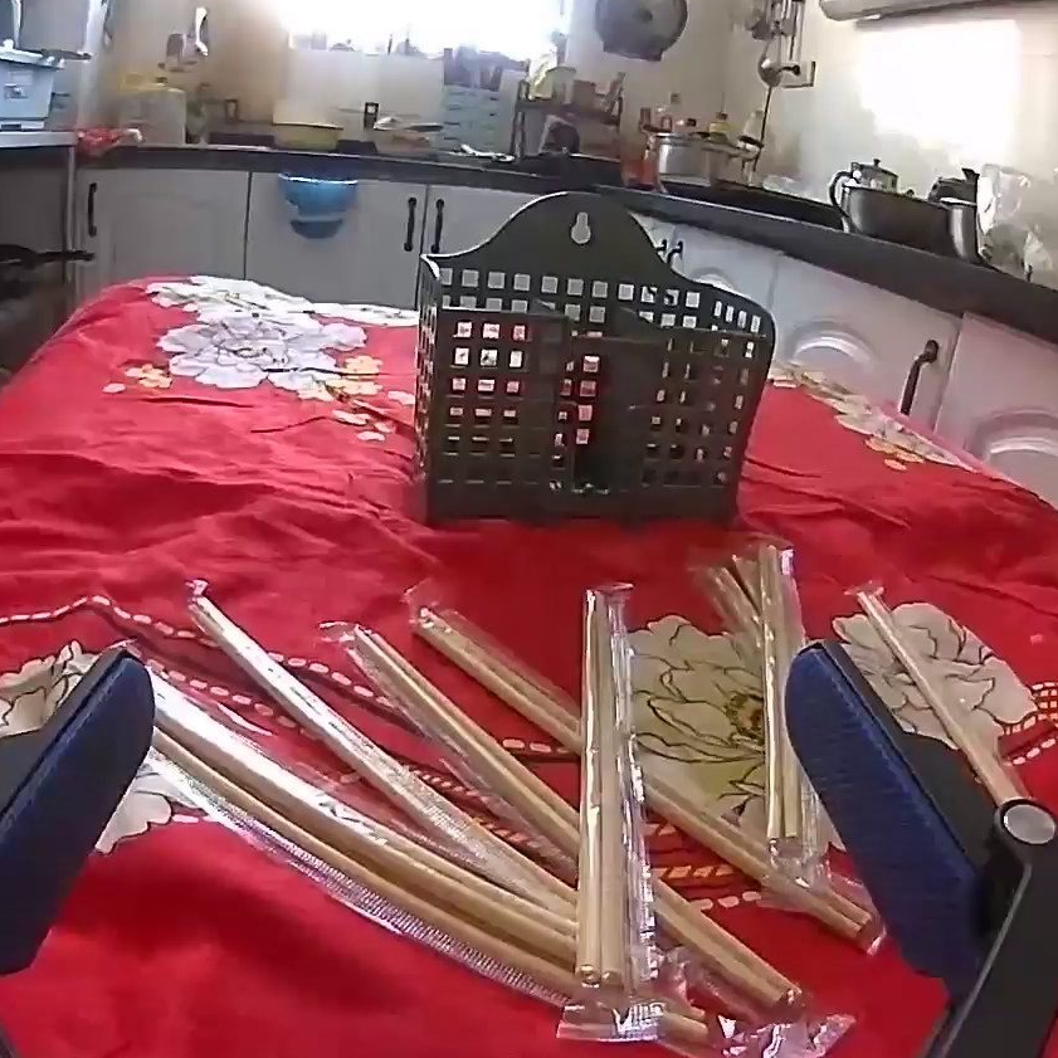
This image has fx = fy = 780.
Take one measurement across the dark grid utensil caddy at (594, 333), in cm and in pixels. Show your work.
Physical size ≈ 17.6 cm
Opposite edges: (593, 195), (596, 516)
Size in the image = sqrt((596 - 593)^2 + (516 - 195)^2) = 321 px
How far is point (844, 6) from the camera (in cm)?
147.2
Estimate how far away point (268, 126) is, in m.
2.04
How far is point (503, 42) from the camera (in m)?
2.18
